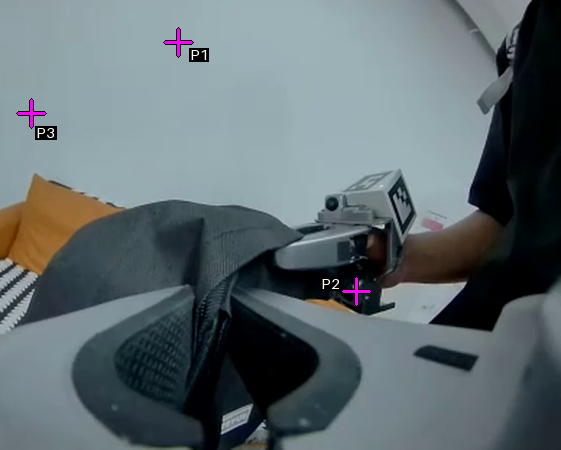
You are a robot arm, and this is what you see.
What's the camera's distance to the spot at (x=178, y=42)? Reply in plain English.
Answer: Relative to the camera, the spot at (x=178, y=42) sits at a depth of 62.8 cm.
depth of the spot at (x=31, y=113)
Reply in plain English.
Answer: The spot at (x=31, y=113) appears at a camera distance of 45.3 cm.
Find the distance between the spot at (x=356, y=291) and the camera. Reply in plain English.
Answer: From where the picture was taken, the spot at (x=356, y=291) is about 26.6 cm away.
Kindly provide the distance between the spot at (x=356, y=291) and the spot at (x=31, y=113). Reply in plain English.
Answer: As the crow flies, the spot at (x=356, y=291) to the spot at (x=31, y=113) is 126.7 cm.
